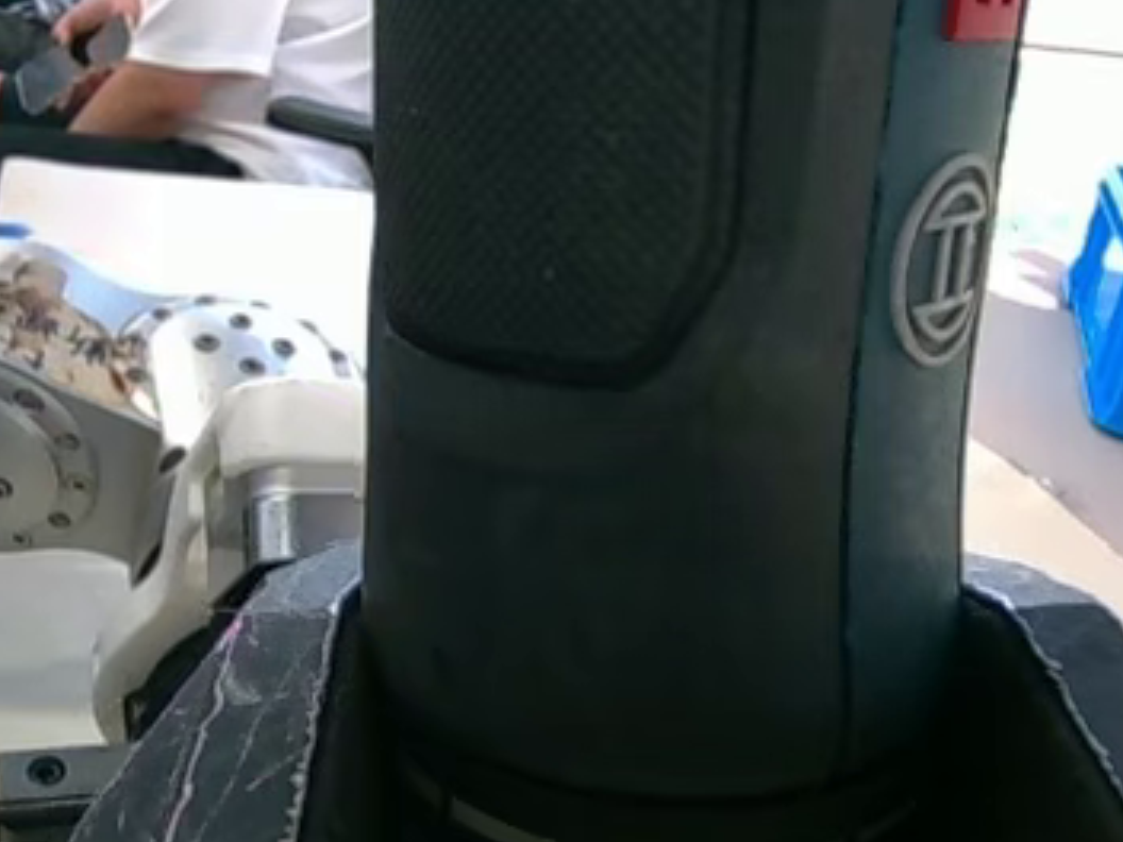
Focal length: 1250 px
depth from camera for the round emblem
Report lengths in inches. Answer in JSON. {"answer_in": 2.5}
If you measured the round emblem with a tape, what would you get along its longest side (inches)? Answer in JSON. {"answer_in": 0.4}
